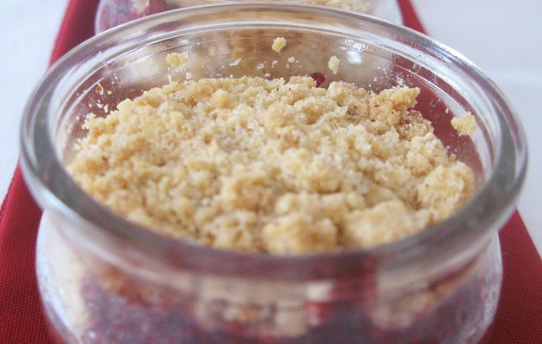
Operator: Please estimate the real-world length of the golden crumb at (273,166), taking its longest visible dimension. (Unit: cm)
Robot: around 7.0 cm
